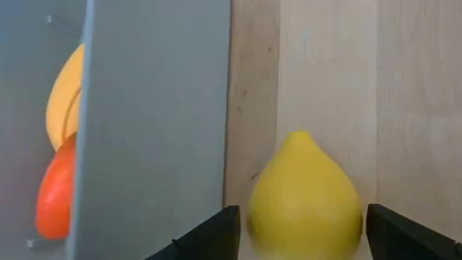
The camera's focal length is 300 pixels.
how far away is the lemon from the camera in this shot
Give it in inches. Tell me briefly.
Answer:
The lemon sits about 3.8 inches away.
